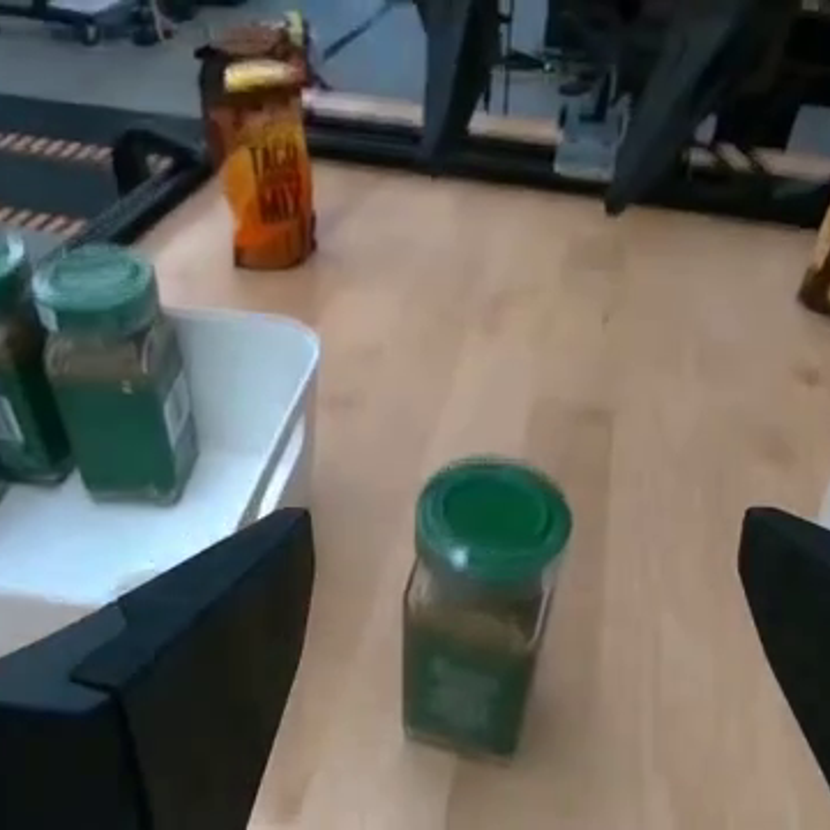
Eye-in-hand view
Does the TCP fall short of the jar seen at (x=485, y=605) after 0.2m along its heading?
No.
